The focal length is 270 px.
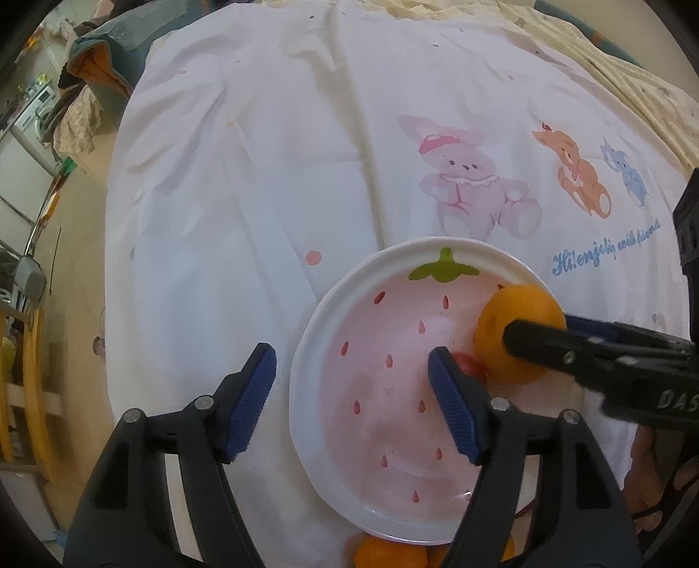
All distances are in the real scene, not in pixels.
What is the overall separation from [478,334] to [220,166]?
0.232 metres

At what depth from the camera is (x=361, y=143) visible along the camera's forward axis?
21.3 cm

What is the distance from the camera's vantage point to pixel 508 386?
152mm

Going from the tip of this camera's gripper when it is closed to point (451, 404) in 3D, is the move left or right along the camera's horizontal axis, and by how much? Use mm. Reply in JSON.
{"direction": "right", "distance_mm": 36}

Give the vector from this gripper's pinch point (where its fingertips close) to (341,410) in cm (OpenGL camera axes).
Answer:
(-0.5, -4.1, -1.4)

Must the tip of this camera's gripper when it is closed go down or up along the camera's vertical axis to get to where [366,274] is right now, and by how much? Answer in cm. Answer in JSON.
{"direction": "up", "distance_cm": 3.8}

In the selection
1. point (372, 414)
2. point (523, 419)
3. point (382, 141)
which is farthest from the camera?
point (382, 141)

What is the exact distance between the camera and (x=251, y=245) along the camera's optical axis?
0.172 meters

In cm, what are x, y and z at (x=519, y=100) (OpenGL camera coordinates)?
(23.0, 24.6, -25.3)

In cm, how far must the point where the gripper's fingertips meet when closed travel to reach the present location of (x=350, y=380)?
3.2

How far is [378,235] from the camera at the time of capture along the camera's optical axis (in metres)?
0.184

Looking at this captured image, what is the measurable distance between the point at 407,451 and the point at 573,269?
198mm

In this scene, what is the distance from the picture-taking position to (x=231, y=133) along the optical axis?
214 millimetres

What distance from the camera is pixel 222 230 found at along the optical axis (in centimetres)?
17.3

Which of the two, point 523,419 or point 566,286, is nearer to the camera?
point 523,419

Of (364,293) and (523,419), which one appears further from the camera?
(364,293)

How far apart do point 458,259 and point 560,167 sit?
0.653 feet

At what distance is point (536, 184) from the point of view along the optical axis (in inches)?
8.05

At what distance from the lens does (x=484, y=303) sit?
0.562 feet

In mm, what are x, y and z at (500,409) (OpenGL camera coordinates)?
(48, -41, -70)

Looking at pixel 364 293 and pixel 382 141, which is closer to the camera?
pixel 364 293

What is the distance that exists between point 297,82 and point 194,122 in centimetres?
12.6

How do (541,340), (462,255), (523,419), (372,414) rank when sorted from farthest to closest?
(462,255) → (372,414) → (541,340) → (523,419)

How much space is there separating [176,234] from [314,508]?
0.204 meters

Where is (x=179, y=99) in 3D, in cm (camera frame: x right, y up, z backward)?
(-19.4, 20.4, -20.5)

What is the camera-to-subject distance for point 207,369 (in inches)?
5.34

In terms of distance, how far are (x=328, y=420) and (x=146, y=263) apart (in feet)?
0.508
